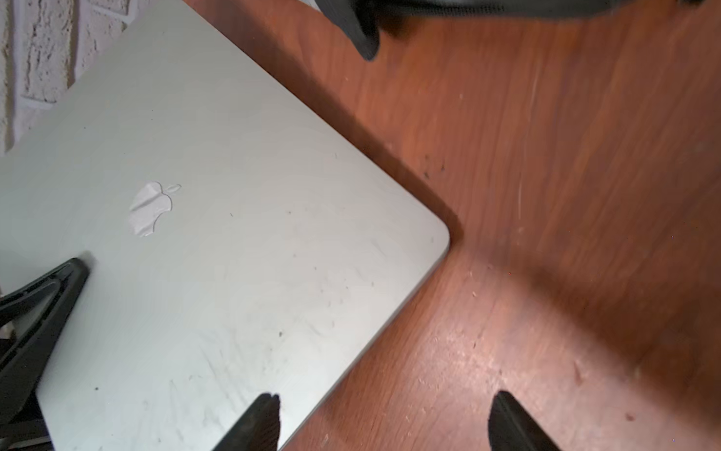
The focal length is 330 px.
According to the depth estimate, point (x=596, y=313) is 109 mm from the camera.
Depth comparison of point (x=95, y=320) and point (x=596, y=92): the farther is point (x=95, y=320).
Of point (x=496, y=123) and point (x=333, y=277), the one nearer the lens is point (x=496, y=123).
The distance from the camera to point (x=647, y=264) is 99 mm.
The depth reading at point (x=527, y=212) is 125 mm.
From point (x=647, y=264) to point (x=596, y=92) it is 58 mm.
